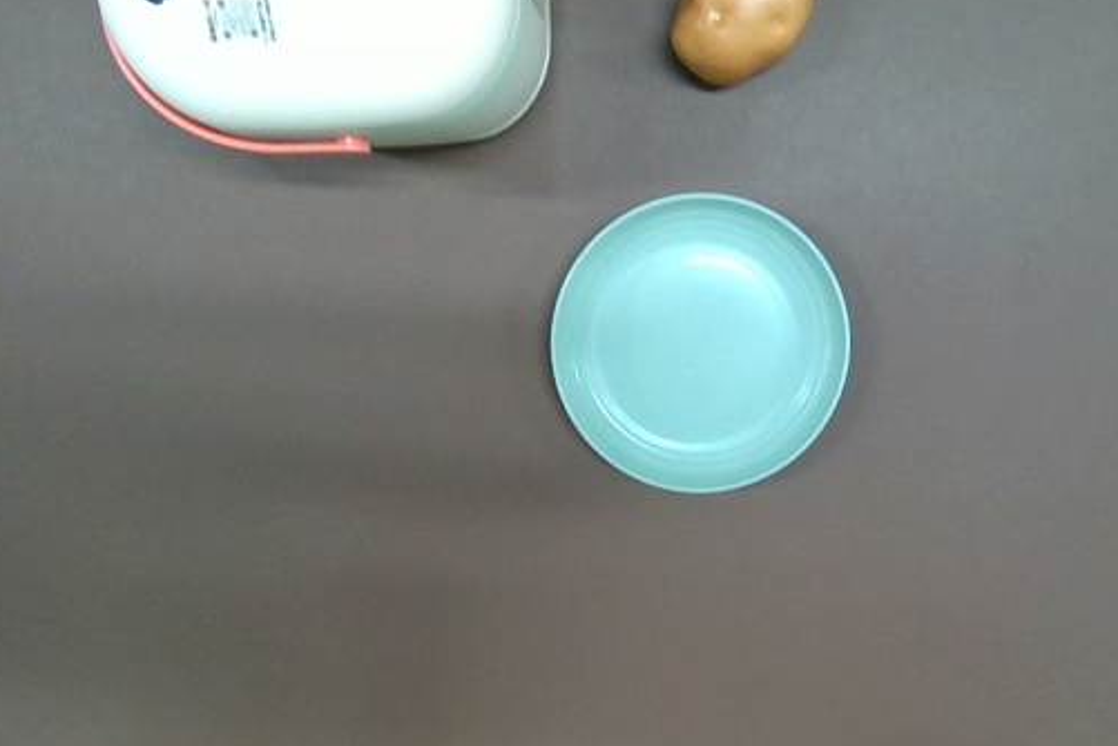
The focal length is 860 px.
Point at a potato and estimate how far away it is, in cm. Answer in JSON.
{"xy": [741, 12], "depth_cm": 48.3}
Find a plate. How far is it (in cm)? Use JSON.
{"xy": [699, 342], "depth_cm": 58.7}
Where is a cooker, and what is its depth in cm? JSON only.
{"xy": [329, 50], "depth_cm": 37.7}
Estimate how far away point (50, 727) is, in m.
0.691
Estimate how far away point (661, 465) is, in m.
0.604
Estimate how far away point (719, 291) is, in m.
0.577
